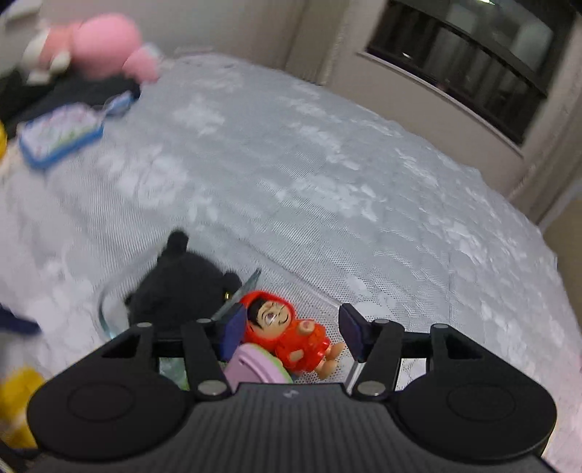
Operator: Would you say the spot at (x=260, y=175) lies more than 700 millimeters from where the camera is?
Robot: no
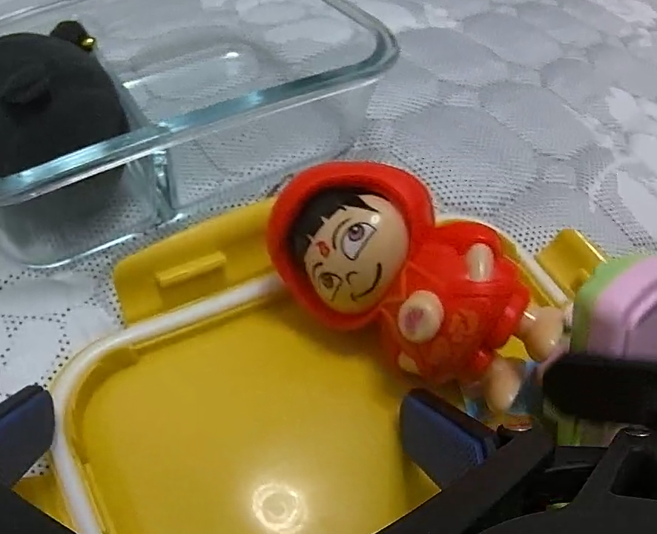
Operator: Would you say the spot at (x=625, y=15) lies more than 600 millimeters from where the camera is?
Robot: no
